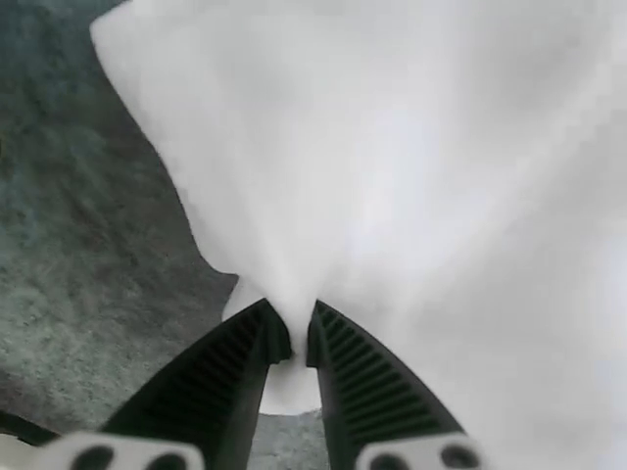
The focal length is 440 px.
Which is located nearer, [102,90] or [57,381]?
[102,90]

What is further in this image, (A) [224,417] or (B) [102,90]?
(B) [102,90]

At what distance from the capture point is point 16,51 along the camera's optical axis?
10.5 cm

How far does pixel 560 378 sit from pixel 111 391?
0.555 feet

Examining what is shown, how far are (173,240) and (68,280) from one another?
44 millimetres

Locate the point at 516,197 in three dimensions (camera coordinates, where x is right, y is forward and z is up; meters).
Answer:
(0.050, 0.114, 0.010)

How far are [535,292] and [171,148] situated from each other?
0.108 m

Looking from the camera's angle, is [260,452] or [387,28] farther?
[260,452]

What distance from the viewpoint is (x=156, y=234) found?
13.4 cm

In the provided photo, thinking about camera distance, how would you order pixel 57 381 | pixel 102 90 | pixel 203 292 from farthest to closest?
1. pixel 57 381
2. pixel 203 292
3. pixel 102 90

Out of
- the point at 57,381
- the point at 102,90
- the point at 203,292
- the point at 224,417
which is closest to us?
the point at 224,417

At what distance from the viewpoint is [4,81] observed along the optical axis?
11.0cm

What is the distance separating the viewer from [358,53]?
0.097 m

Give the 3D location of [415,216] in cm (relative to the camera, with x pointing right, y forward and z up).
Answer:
(2.5, 11.7, 0.5)

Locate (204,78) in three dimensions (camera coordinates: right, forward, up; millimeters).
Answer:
(-27, 102, 36)

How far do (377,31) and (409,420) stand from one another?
3.13 inches

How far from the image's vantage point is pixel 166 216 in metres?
0.130

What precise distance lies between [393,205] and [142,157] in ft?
0.225

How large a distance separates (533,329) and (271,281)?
8.1cm

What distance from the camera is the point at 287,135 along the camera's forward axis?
4.25 inches

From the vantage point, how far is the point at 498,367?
143 millimetres

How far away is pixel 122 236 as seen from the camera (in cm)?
13.6

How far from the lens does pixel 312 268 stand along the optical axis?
12.7 cm
